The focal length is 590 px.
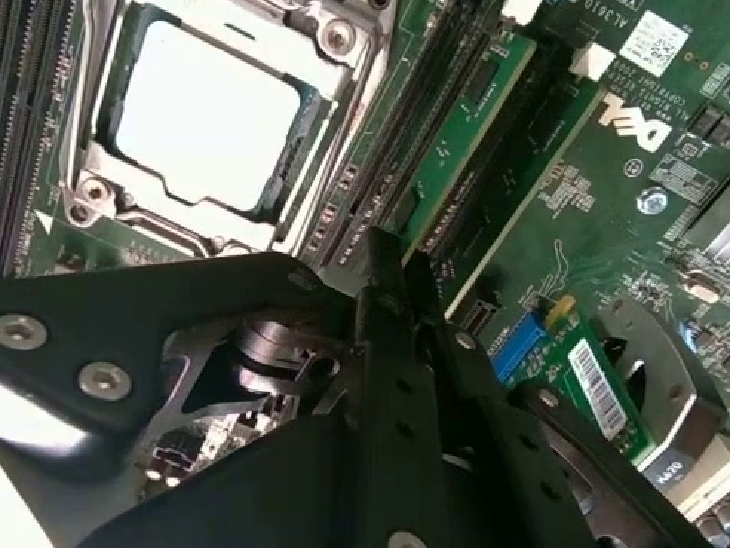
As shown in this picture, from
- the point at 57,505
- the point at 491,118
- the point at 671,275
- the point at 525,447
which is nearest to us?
the point at 57,505

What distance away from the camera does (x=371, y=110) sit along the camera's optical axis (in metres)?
0.160

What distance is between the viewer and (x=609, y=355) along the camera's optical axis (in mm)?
152

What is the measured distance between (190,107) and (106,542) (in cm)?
12.4

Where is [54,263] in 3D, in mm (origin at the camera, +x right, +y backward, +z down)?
(-102, -189, -3)

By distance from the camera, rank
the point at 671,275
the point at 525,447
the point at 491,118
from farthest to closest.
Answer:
the point at 671,275
the point at 491,118
the point at 525,447

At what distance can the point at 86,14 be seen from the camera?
15.2 cm

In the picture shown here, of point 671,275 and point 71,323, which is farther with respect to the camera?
point 671,275

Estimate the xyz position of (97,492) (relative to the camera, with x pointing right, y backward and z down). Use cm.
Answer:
(-3.4, -7.1, 2.7)

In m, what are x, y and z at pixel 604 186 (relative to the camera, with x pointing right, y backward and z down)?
(0.068, -0.169, -0.025)

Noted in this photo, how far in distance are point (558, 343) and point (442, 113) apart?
7.2 centimetres

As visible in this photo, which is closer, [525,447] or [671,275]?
[525,447]

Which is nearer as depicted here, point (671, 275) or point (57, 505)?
point (57, 505)

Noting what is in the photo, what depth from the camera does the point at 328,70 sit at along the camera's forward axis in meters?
0.153

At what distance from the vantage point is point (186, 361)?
0.317 feet

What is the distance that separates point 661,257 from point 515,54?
0.256ft

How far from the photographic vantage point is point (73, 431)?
0.066m

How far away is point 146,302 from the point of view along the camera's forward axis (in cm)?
8.9

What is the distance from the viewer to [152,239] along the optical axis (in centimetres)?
18.3

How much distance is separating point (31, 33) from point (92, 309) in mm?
113

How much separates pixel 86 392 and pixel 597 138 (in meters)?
0.144

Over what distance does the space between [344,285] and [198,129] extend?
61 mm

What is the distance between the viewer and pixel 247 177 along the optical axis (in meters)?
0.166
